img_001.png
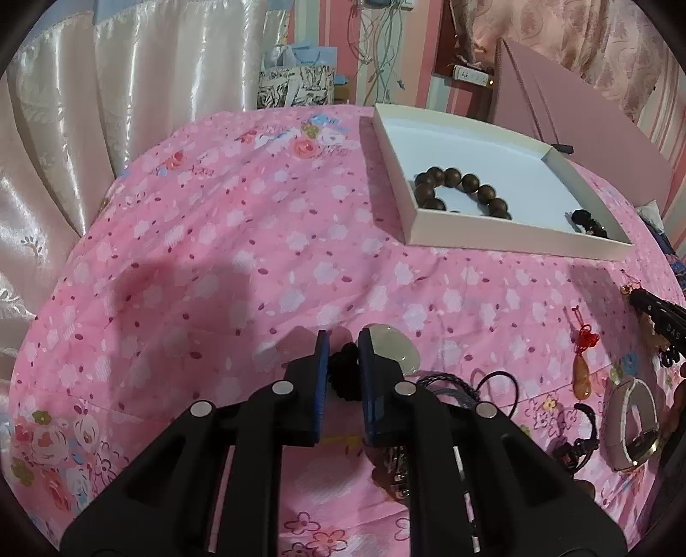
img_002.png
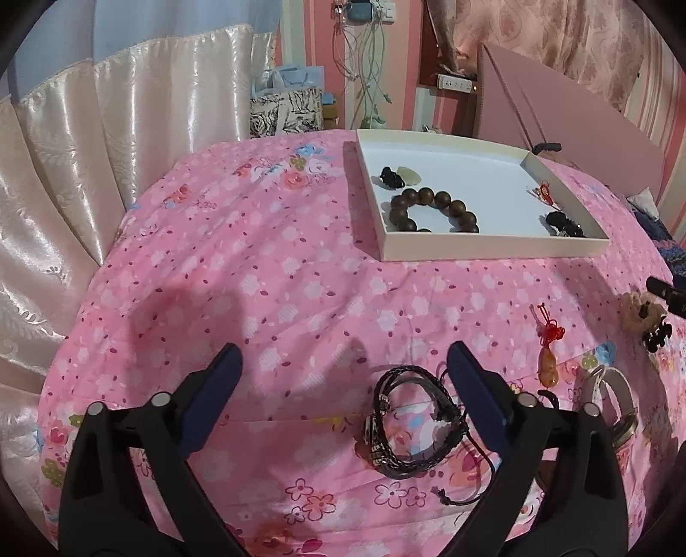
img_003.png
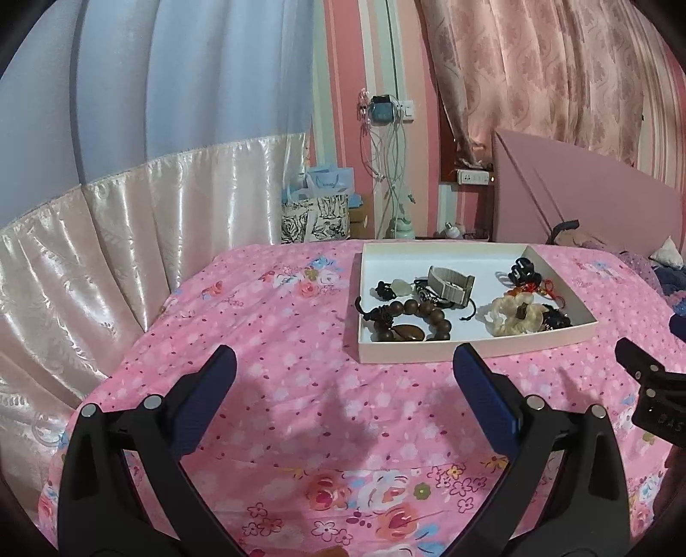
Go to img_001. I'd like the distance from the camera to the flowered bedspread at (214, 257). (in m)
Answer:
0.163 meters
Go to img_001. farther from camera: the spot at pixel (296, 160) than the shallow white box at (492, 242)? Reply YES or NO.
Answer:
YES
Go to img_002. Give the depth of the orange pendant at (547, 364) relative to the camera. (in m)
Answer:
0.156 meters
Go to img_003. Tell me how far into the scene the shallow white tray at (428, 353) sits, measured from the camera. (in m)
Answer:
0.257 meters
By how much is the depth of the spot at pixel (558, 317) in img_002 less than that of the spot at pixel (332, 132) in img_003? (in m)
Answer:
0.825 meters
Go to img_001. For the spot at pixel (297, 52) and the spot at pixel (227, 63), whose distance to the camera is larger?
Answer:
The spot at pixel (297, 52)
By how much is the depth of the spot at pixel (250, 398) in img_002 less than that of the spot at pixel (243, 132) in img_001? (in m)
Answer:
0.139 meters
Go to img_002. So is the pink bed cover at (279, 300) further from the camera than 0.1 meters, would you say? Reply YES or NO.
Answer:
YES
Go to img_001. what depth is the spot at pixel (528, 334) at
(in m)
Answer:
0.145 meters
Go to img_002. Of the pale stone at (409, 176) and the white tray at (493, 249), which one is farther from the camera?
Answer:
The pale stone
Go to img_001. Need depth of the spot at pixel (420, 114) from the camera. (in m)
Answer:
0.309 meters
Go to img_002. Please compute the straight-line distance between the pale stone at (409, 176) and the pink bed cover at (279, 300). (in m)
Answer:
0.218 meters
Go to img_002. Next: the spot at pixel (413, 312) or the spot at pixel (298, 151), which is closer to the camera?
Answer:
The spot at pixel (413, 312)
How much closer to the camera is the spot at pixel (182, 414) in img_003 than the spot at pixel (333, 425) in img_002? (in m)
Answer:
0.079 meters
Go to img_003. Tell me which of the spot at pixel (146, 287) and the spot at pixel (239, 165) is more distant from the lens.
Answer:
The spot at pixel (239, 165)
